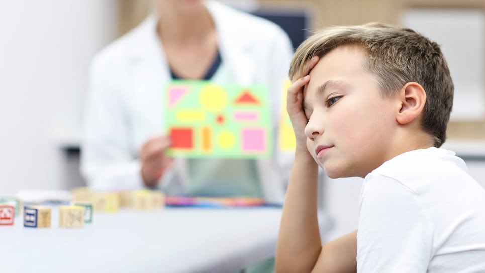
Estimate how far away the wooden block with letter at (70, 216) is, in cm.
278.2
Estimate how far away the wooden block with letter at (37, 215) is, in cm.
277.1
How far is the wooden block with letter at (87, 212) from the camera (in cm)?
283.6
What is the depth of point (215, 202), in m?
3.169
